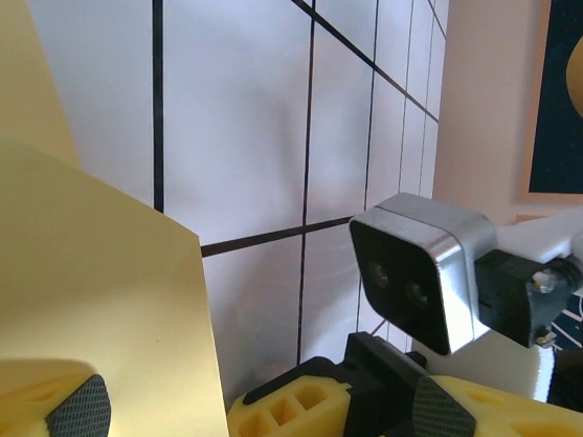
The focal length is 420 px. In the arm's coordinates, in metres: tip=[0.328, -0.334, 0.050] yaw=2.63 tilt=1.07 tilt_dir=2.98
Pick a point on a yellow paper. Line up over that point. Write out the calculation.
Yellow paper: at (54, 277)
Going straight down, the gripper lands at: (169, 367)
Offset right in the image ≈ -0.028 m
Offset up in the image ≈ 0.029 m
Image right, in the arm's axes = (cos(yaw), sin(yaw)) = (cos(2.63), sin(2.63)) = (-0.872, 0.490)
Image up, in the arm's axes = (-sin(yaw), cos(yaw)) = (-0.490, -0.872)
Move = offset right · image right + offset up · image up = -0.028 · (-0.872, 0.490) + 0.029 · (-0.490, -0.872) = (0.010, -0.039) m
Goal = tip + move = (0.328, -0.334) + (0.010, -0.039) = (0.338, -0.373) m
Length of the move = √(0.010² + (-0.039)²) = 0.040 m
Already lined up (within 0.02 m)? 0.040 ≥ 0.02, so no
